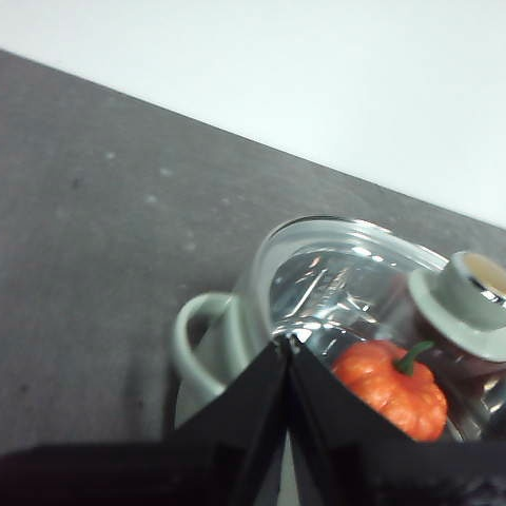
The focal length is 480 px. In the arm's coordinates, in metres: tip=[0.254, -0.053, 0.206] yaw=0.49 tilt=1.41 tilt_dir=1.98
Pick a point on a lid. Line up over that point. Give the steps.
Lid: at (363, 286)
Spot straight below the gripper: below the image
Error right in the image ≈ 0.110 m
Error up in the image ≈ 0.213 m
Image right, in the arm's axes = (cos(yaw), sin(yaw)) = (cos(0.49), sin(0.49)) = (0.882, 0.471)
Image up, in the arm's axes = (-sin(yaw), cos(yaw)) = (-0.471, 0.882)
Move = error right · image right + error up · image up = 0.110 · (0.882, 0.471) + 0.213 · (-0.471, 0.882) = (-0.003, 0.240) m
Target = tip + move = (0.254, -0.053) + (-0.003, 0.240) = (0.251, 0.187) m
Distance to move = √((-0.003)² + 0.240²) = 0.240 m
Lined up already (within 0.02 m)? 0.240 ≥ 0.02, so no
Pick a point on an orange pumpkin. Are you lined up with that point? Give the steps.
Orange pumpkin: at (394, 389)
Spot straight below the gripper: below the image
Error right in the image ≈ 0.117 m
Error up in the image ≈ 0.110 m
Image right, in the arm's axes = (cos(yaw), sin(yaw)) = (cos(0.49), sin(0.49)) = (0.882, 0.471)
Image up, in the arm's axes = (-sin(yaw), cos(yaw)) = (-0.471, 0.882)
Move = error right · image right + error up · image up = 0.117 · (0.882, 0.471) + 0.110 · (-0.471, 0.882) = (0.051, 0.152) m
Target = tip + move = (0.254, -0.053) + (0.051, 0.152) = (0.305, 0.099) m
Distance to move = √(0.051² + 0.152²) = 0.160 m
Lined up (within 0.02 m)? 0.160 ≥ 0.02, so no
